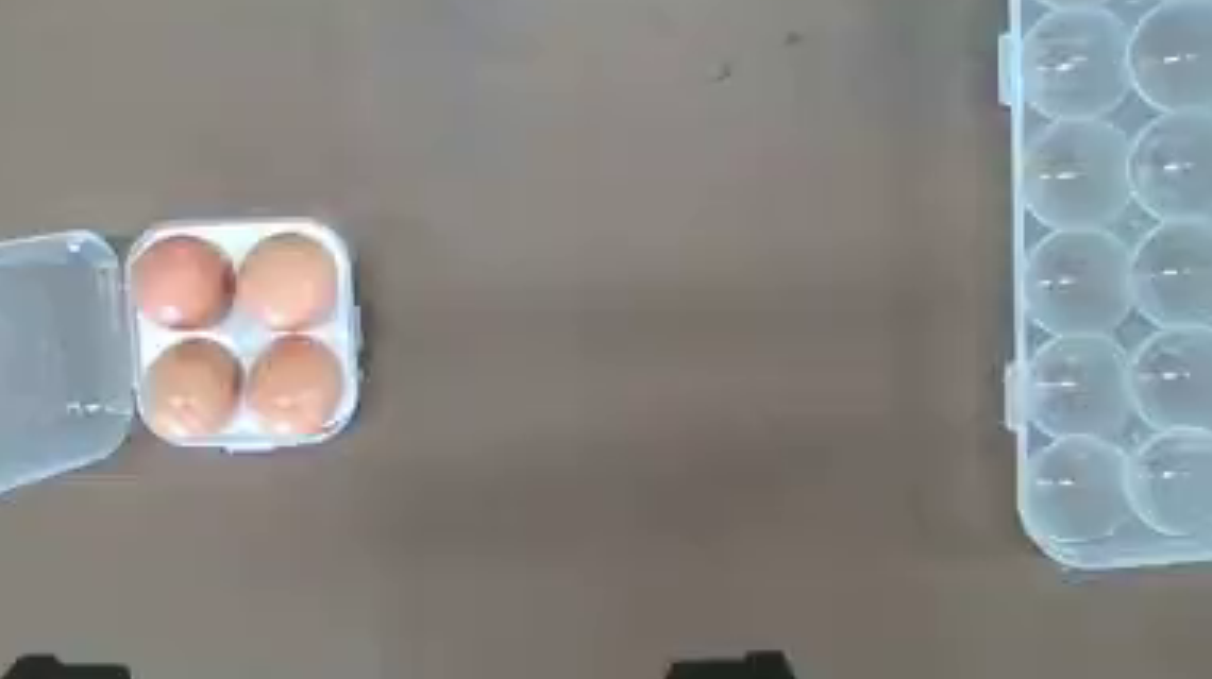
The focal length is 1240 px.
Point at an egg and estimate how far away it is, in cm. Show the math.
Pixel: (180, 272)
Edges: (135, 282), (231, 282)
Apparent size = 231 - 135 = 96 px
Physical size ≈ 4.0 cm
Depth = focal length × physical size / apparent size = 1240 × 4.0 / 96 = 51.7 cm
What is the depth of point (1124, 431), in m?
0.559
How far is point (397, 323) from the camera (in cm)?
58.5
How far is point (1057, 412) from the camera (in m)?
0.560
